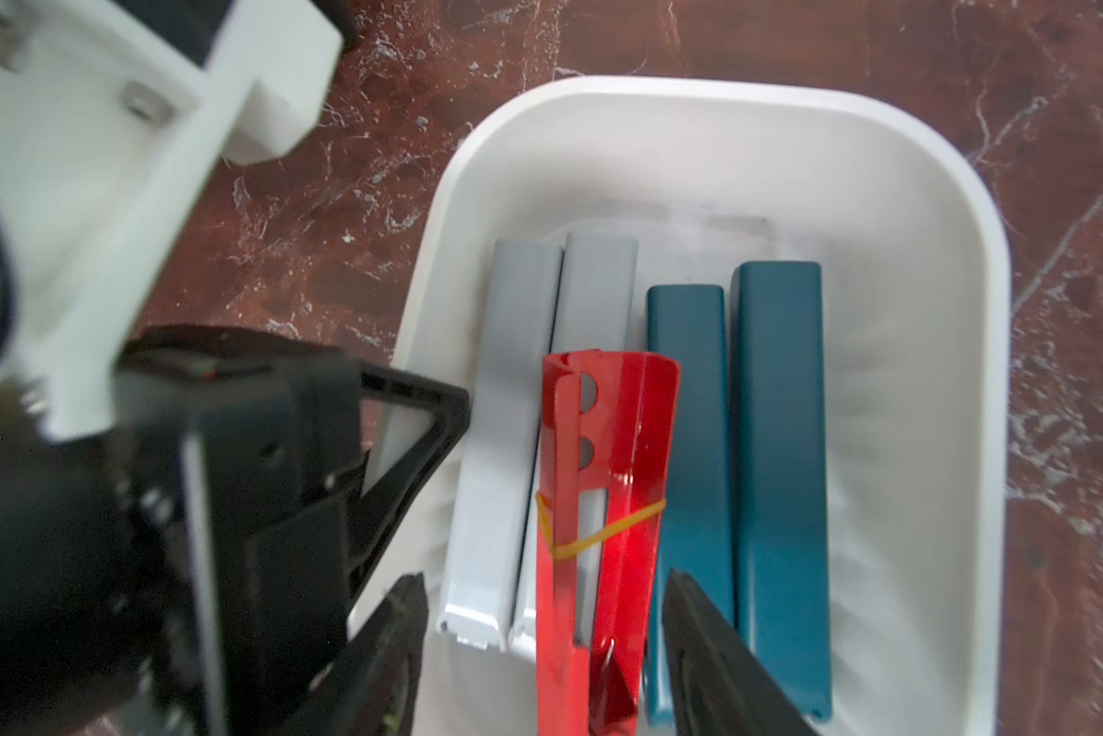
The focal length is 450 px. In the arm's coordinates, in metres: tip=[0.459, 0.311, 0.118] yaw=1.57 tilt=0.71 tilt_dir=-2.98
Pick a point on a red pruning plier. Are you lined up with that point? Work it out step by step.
Red pruning plier: at (604, 430)
Going straight down, the gripper lands at: (561, 560)
Gap right in the picture ≈ 0.013 m
Gap up in the picture ≈ 0.035 m
Picture right, in the arm's axes = (cos(yaw), sin(yaw)) = (cos(1.57), sin(1.57)) = (0.001, 1.000)
Picture up, in the arm's axes = (-sin(yaw), cos(yaw)) = (-1.000, 0.001)
Move = gap right * picture right + gap up * picture up = 0.013 * (0.001, 1.000) + 0.035 * (-1.000, 0.001) = (-0.035, 0.013) m
Target = tip + move = (0.459, 0.311) + (-0.035, 0.013) = (0.424, 0.324) m
Length of the move = sqrt((-0.035)^2 + 0.013^2) = 0.037 m
Lined up (within 0.02 m)? 0.037 >= 0.02, so no
